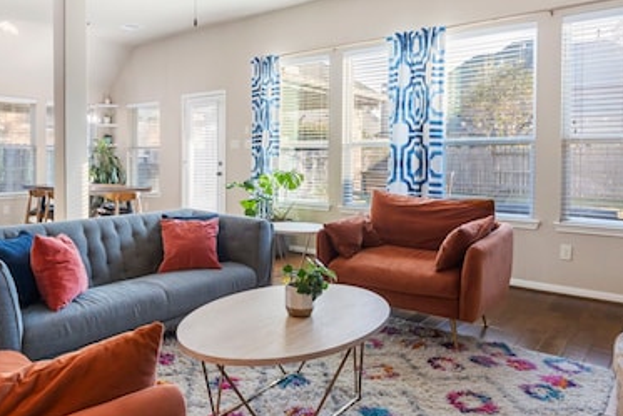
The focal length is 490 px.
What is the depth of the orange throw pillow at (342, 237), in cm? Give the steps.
Edge pixels: (323, 231), (365, 231)
Physical span ≈ 30.1 cm
Span in pixels = 365 - 323 = 42 px
Depth = focal length · physical span / span in pixels = 490 · 30.1 / 42 = 351.2 cm
